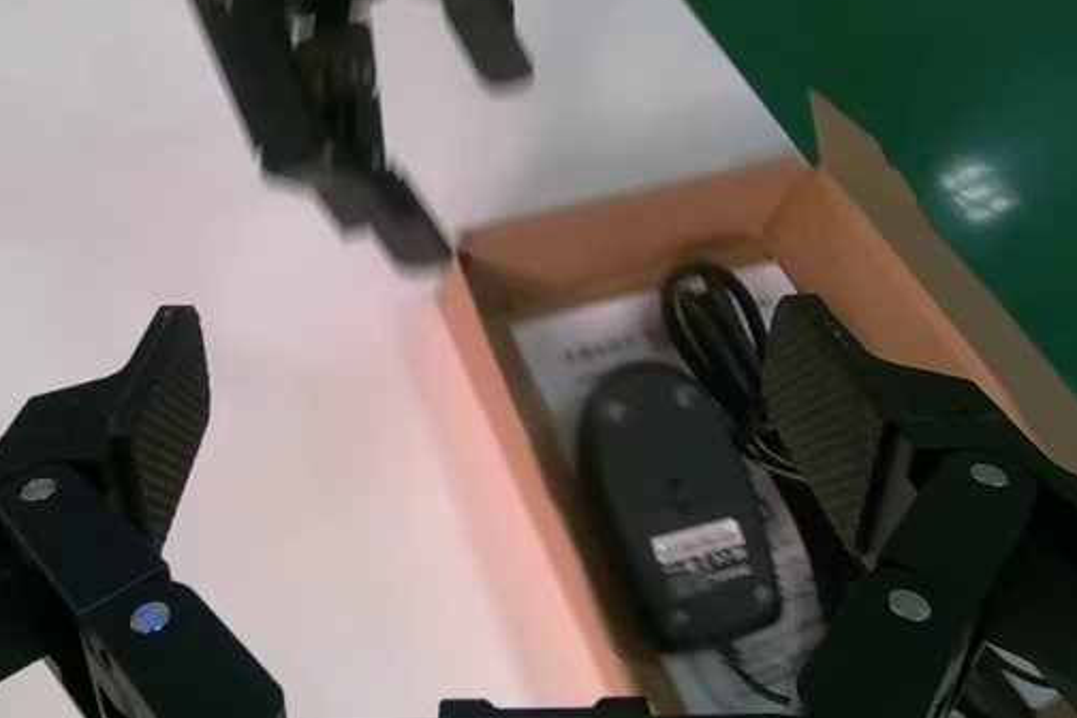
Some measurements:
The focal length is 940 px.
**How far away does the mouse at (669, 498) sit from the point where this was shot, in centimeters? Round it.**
37 centimeters

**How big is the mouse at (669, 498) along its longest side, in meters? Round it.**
0.12 meters

